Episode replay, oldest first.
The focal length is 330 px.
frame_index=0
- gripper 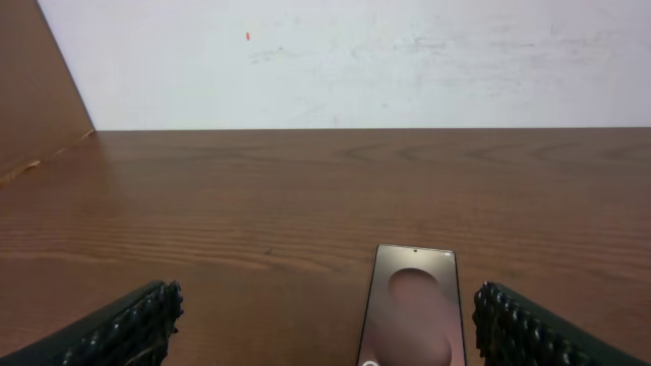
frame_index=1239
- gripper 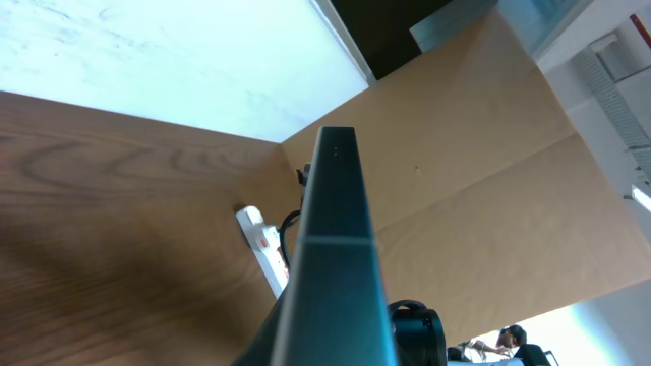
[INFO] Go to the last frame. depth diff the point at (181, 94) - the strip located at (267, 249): -98 mm.
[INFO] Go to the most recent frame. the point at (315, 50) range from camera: 679 mm.
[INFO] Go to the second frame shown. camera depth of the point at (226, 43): 521 mm.
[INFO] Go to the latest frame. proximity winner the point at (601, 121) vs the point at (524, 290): The point at (524, 290).
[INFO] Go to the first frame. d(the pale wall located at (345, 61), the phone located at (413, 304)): 419 mm.
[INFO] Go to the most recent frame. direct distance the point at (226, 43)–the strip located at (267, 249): 396 mm.
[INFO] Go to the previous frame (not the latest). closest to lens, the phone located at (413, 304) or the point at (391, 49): The phone located at (413, 304).
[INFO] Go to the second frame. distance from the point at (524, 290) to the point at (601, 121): 2899 mm.
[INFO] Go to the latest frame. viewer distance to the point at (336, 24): 632 mm.
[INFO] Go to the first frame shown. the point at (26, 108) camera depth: 534 mm.
